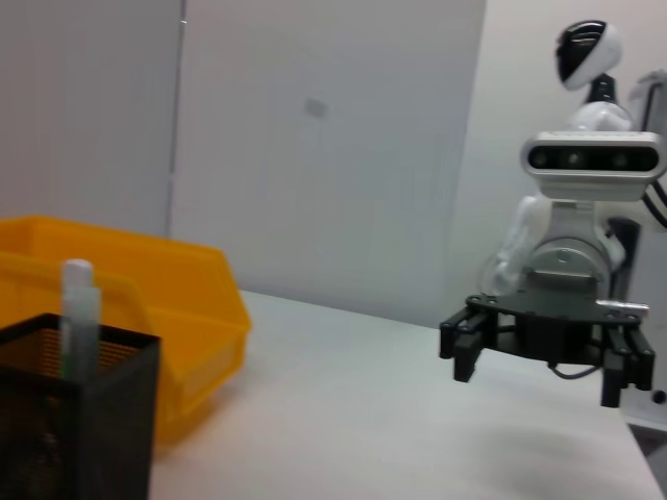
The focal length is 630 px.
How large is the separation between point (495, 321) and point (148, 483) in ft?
0.817

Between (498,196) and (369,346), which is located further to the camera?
(498,196)

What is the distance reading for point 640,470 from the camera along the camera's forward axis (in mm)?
515

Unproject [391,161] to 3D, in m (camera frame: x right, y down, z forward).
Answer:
(0.087, -0.123, 0.856)

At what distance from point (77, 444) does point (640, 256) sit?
6.299ft

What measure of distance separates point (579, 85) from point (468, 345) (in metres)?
1.802

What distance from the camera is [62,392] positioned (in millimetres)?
276

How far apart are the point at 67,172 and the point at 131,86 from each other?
0.517 ft

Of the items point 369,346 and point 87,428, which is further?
point 369,346

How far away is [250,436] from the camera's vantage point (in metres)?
0.478

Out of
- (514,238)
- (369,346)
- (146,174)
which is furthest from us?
(514,238)

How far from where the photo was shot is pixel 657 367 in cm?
194.5

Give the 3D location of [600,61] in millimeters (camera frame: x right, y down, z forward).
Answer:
(818, -572, 1915)

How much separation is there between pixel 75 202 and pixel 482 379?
482mm

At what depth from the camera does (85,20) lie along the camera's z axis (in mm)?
679

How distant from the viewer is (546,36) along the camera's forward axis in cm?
253.2

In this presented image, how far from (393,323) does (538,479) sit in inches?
14.63

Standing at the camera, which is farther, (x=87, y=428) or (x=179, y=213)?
(x=179, y=213)

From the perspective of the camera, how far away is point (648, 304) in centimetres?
191.4

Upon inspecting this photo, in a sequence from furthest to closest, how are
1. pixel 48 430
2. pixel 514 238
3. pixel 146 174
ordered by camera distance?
pixel 514 238 > pixel 146 174 > pixel 48 430

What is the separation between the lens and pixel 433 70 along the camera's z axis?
82.9 centimetres

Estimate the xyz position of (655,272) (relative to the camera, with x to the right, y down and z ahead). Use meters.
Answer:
(0.969, 0.057, 1.895)

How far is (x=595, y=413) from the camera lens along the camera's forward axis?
62.3 centimetres
